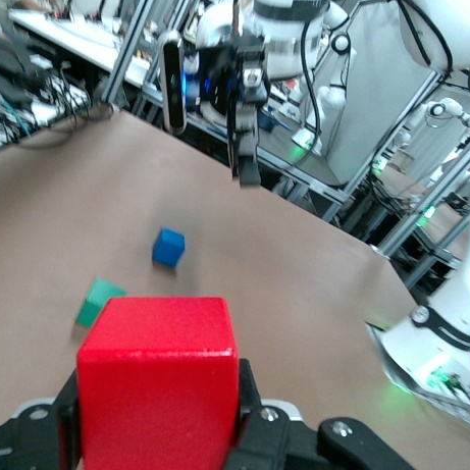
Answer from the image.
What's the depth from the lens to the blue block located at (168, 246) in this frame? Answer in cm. 73.6 centimetres
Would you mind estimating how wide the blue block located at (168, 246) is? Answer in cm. 5.7 centimetres
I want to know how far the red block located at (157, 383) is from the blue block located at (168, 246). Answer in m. 0.620 metres
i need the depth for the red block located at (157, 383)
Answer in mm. 117 millimetres
